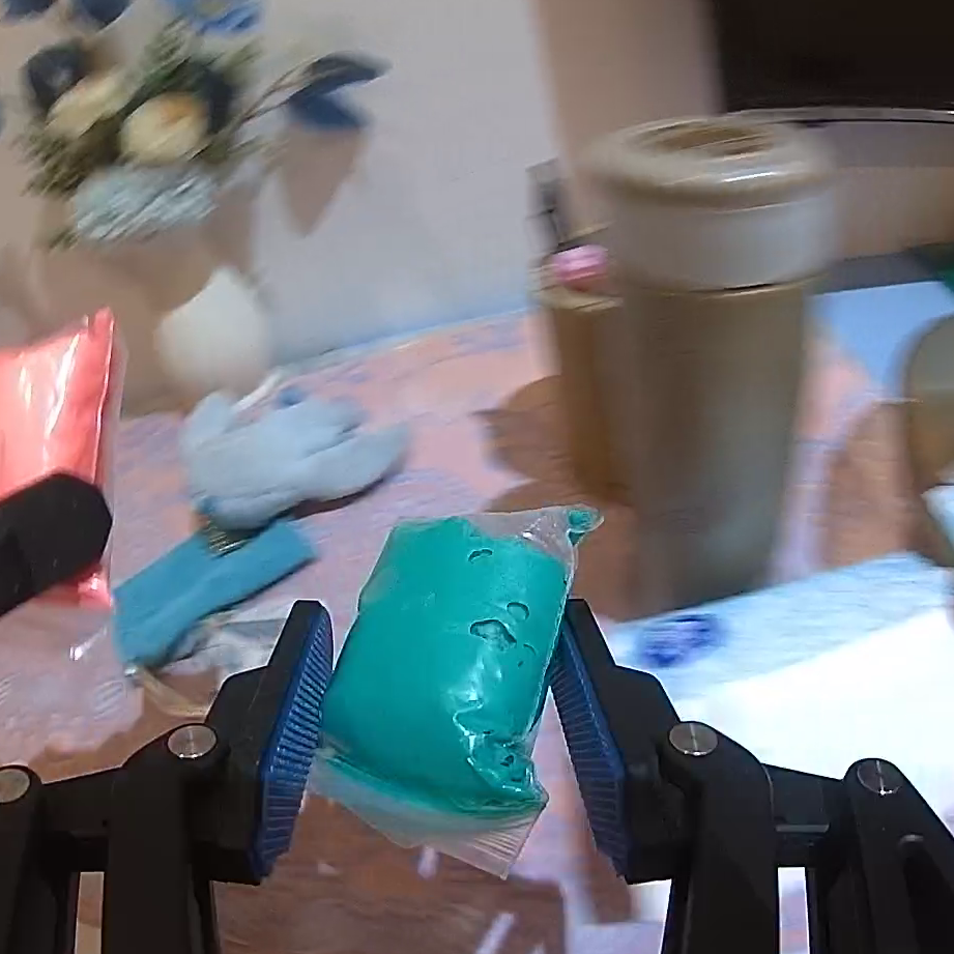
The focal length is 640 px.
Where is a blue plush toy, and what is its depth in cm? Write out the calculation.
Position in the image: (301, 452)
Opposite edges: (185, 464), (403, 454)
Apparent size = √((403 - 185)² + (464 - 454)²) = 218 px
Real size ≈ 13.0 cm
Depth = focal length · real size / apparent size = 640 · 13.0 / 218 = 38.2 cm
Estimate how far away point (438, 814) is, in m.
0.093
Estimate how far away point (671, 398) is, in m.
0.184
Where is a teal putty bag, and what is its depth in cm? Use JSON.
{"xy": [434, 704], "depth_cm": 9.2}
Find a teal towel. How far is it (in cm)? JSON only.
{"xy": [186, 582], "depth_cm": 35.5}
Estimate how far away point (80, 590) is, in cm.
10.7
